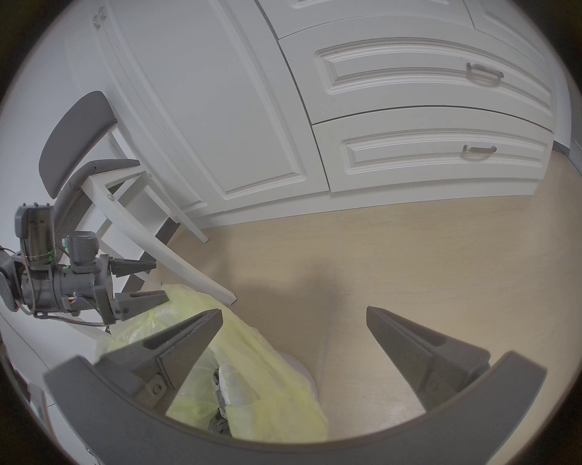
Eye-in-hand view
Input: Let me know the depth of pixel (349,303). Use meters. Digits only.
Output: 0.295
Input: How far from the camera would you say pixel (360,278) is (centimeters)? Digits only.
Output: 31.8
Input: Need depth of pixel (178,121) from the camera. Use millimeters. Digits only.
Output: 312
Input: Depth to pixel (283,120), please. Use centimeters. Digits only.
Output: 29.1
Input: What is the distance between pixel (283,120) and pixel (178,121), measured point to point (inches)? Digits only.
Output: 11.7
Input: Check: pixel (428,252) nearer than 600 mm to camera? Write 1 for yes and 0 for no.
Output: 1
